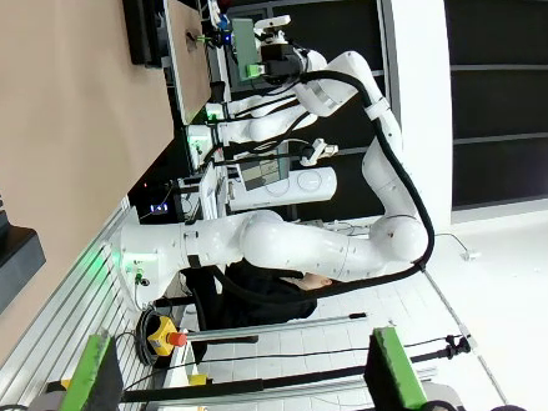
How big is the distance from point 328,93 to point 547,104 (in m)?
5.263

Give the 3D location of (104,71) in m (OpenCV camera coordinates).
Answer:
(-0.261, -0.209, 0.648)

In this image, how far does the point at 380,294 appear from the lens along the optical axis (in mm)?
4276

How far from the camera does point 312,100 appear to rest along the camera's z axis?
1.108 metres

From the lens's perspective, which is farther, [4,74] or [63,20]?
[63,20]

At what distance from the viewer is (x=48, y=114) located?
45.1 centimetres

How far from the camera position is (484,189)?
5377mm

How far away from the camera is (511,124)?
5.070 metres

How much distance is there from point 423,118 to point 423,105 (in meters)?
0.142

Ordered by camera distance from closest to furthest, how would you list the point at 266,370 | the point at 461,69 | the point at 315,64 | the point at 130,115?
the point at 130,115
the point at 315,64
the point at 266,370
the point at 461,69

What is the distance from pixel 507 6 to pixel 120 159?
5385 millimetres

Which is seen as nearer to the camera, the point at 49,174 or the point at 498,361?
the point at 49,174

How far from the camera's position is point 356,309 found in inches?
161.88

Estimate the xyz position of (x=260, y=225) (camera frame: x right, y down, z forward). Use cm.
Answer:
(-3.0, 4.4, 99.8)

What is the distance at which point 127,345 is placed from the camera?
96.1 centimetres

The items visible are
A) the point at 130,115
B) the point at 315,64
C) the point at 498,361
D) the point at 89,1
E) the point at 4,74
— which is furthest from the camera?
the point at 498,361

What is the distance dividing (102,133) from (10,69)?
250mm

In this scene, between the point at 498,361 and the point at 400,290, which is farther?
the point at 400,290

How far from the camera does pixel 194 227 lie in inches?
40.68

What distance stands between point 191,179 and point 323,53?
3198 mm

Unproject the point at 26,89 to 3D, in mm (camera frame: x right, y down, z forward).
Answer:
(-252, -121, 406)

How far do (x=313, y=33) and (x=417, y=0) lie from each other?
120.5 cm

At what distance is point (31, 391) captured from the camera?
21.85 inches
